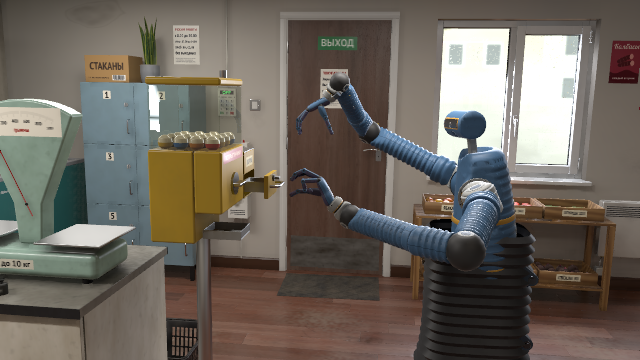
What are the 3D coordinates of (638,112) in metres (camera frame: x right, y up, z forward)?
(2.306, 0.489, 3.891)

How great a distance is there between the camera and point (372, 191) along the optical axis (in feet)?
13.874

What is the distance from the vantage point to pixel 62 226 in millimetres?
4165

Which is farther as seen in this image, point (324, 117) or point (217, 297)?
point (217, 297)

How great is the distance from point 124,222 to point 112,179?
341 mm

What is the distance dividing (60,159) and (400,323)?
2.407m

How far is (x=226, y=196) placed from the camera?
67.87 inches

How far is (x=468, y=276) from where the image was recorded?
7.238ft

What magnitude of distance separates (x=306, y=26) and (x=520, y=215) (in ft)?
6.838

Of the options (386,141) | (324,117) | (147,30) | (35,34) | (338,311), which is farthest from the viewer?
(35,34)

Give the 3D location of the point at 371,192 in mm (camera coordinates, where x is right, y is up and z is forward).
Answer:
(405, -98, 4231)

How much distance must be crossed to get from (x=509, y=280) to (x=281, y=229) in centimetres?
242.1

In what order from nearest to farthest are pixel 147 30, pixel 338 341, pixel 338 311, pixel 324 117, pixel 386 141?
pixel 324 117
pixel 386 141
pixel 338 341
pixel 338 311
pixel 147 30

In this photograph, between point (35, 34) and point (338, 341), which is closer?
point (338, 341)

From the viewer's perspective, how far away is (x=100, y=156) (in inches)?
159.89

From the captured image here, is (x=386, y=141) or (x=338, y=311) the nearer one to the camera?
(x=386, y=141)

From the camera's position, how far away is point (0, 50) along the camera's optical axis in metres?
4.363

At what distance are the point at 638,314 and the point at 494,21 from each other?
2.289 m

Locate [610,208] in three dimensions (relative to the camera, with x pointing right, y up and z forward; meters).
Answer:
(2.121, -0.208, 3.924)

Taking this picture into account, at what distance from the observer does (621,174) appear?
3.976 metres

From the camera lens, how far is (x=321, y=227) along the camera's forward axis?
4.328m

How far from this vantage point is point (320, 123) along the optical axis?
4192 millimetres

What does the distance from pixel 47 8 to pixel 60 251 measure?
11.032 feet
